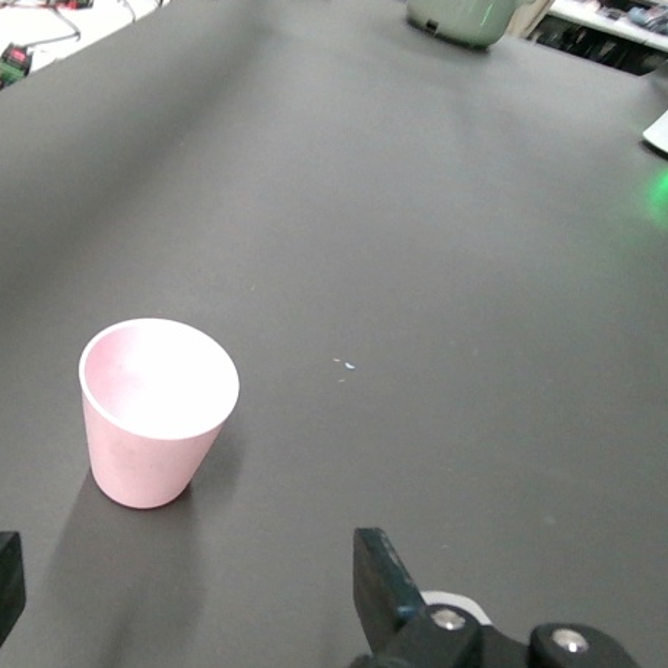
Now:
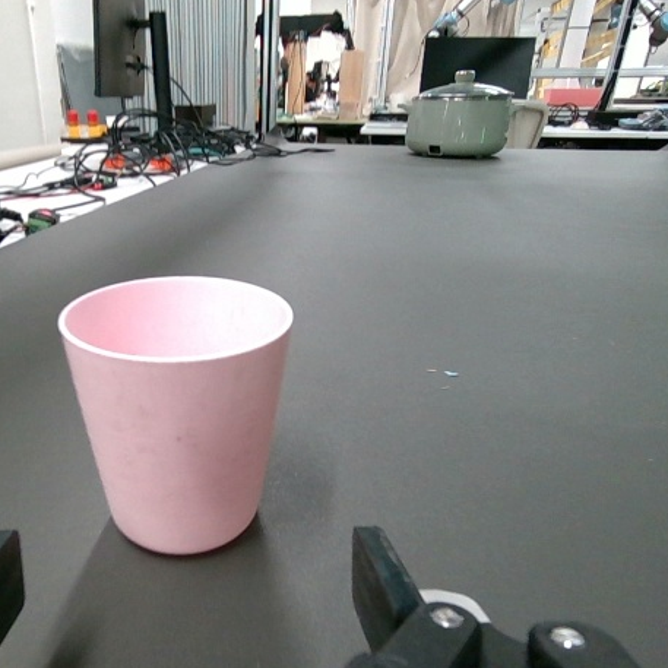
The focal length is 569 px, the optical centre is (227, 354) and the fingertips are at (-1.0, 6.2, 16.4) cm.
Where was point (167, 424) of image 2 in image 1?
[146, 459]
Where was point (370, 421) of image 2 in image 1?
[279, 406]
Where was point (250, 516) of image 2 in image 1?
[185, 486]
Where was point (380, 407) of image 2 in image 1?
[290, 393]
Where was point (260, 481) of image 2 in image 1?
[196, 470]
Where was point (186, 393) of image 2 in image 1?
[162, 449]
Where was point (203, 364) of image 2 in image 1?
[176, 441]
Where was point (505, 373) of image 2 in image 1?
[388, 373]
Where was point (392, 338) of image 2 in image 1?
[316, 316]
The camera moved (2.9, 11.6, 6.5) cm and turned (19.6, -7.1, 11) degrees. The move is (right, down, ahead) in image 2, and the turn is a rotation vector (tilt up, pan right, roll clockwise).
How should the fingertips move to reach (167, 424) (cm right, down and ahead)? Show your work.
Same point in image 1: (146, 459)
Lens distortion: small
With the camera's turn undone = (146, 459) rotated by (-19.6, 7.1, -11) degrees = (256, 689)
Shift in y = 689 - 424 = 265 px
Pixels from centre = 689 - 354 = 335 px
Depth = (focal length × move down - pixels from centre × move ahead) / shift = (569 × 11.6 - 335 × 6.5) / 265 = (6600.4 - 2177.5) / 265 = 4422.9 / 265 = 16.7 cm
Right of the camera = (x - centre x) × depth / focal length = (167 - 227) × 16.7 / 569 = -1.8 cm
Down from the camera = (y - centre y) × depth / focal length = (424 - 354) × 16.7 / 569 = 2.1 cm
From the fingertips = (right, down, depth) - fingertips = (-1.8, 2.1, 16.7) - (-1.0, 6.2, 16.4) = (-0.8, -4.1, 0.3) cm
Between the fingers? no
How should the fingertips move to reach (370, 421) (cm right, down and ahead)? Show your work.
Same point in image 1: (279, 406)
Lens distortion: small
With the camera's turn undone = (279, 406) rotated by (-19.6, 7.1, -11) degrees = (390, 600)
Shift in y = 600 - 421 = 179 px
Pixels from centre = 600 - 354 = 246 px
Depth = (focal length × move down - pixels from centre × move ahead) / shift = (569 × 11.6 - 246 × 6.5) / 179 = (6600.4 - 1599) / 179 = 5001.4 / 179 = 27.9 cm
Right of the camera = (x - centre x) × depth / focal length = (370 - 227) × 27.9 / 569 = 7.0 cm
Down from the camera = (y - centre y) × depth / focal length = (421 - 354) × 27.9 / 569 = 3.3 cm
From the fingertips = (right, down, depth) - fingertips = (7.0, 3.3, 27.9) - (-1.0, 6.2, 16.4) = (8.0, -2.9, 11.5) cm
Between the fingers? no
